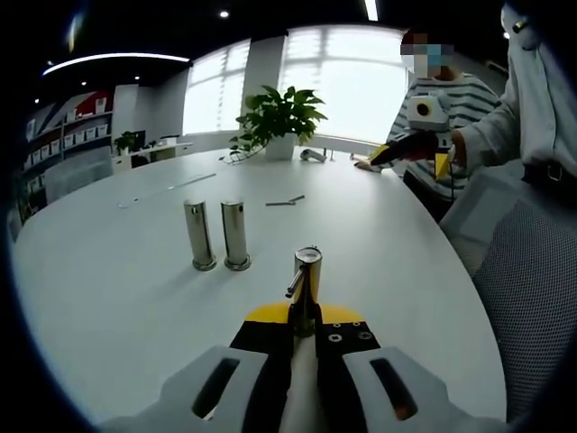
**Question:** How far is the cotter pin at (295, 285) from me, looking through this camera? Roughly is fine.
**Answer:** 86 mm.

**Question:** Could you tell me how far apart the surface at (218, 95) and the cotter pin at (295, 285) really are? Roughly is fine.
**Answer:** 3843 mm.

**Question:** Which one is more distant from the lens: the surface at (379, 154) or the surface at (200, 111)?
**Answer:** The surface at (200, 111).

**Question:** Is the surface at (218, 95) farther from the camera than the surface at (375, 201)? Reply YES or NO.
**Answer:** YES.

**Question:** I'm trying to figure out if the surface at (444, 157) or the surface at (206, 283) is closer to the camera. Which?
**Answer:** The surface at (206, 283).

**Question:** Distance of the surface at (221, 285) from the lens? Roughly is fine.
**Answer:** 144 mm.

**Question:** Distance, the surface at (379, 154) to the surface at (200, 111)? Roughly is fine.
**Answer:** 4018 mm.

